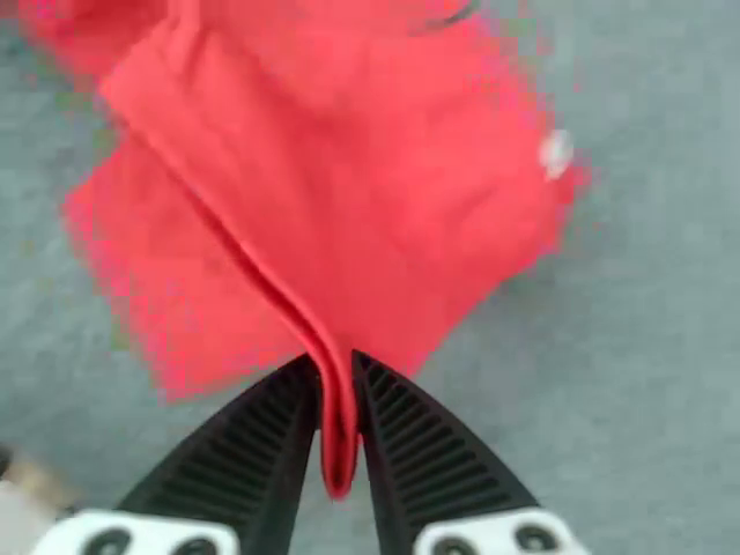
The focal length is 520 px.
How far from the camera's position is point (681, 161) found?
10.95 inches

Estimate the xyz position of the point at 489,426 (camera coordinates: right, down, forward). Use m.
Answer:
(0.061, 0.084, 0.295)

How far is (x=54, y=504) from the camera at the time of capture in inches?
9.97

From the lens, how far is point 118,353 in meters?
0.24

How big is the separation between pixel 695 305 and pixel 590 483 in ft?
0.41

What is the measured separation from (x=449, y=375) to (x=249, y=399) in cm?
18.6

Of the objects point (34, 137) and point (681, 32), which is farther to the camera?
point (681, 32)

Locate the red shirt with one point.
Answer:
(348, 197)

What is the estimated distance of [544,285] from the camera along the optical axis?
27.9cm

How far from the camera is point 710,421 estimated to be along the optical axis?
0.33m

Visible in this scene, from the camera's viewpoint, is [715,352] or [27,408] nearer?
[27,408]

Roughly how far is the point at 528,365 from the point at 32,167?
25.5 centimetres

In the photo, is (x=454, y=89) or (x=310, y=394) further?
(x=454, y=89)

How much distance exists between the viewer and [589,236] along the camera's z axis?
0.910ft

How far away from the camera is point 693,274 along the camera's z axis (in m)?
0.30

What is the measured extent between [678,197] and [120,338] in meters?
0.29

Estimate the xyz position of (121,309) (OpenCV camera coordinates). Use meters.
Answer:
(-0.117, 0.014, 0.236)

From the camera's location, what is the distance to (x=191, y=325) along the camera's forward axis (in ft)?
0.78
